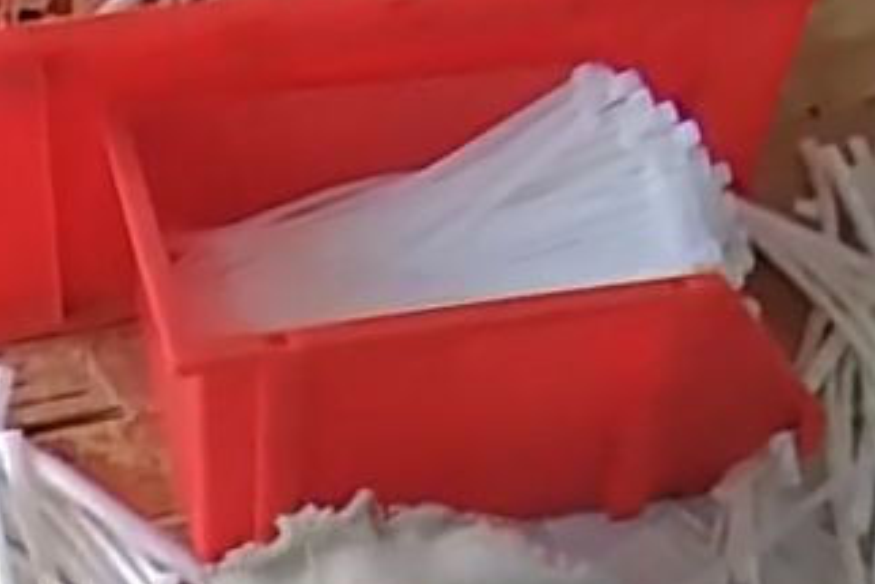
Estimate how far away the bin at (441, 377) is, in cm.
60.1
